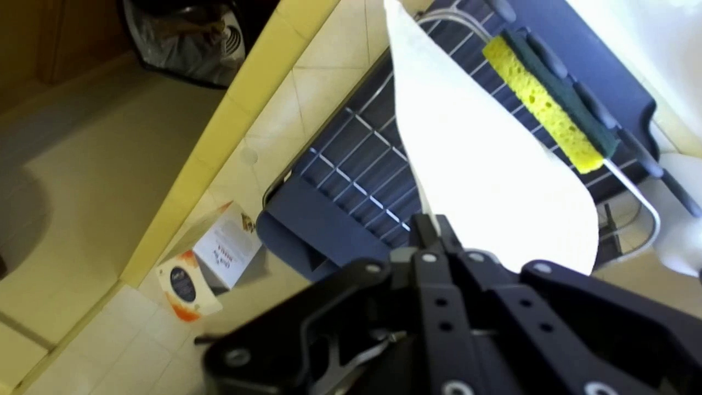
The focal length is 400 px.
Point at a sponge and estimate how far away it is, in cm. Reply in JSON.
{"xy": [549, 97], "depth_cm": 27.4}
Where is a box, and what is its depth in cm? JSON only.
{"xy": [210, 255], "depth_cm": 67.4}
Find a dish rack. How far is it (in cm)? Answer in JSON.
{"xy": [352, 165], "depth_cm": 50.0}
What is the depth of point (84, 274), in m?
1.01
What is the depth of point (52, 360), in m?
0.90
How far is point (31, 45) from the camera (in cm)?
88.1
